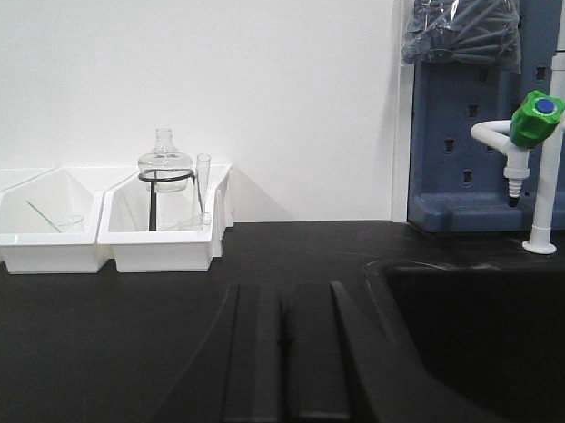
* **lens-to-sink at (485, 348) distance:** 0.569 meters
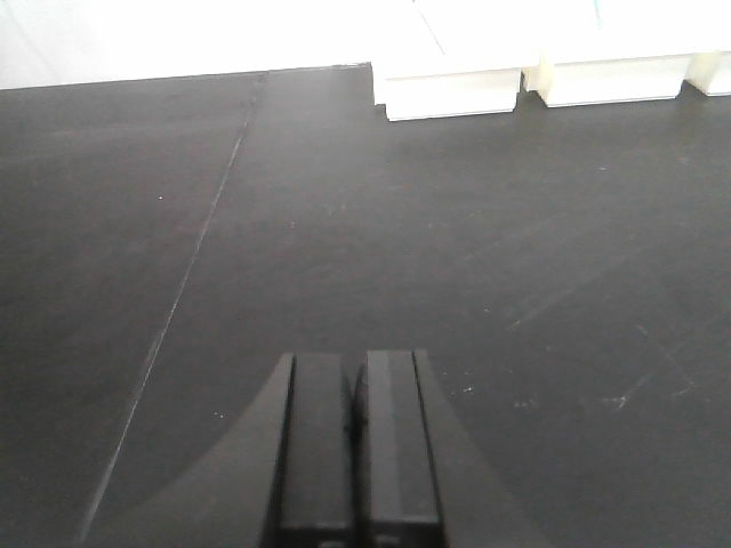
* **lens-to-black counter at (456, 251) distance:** 0.386 meters
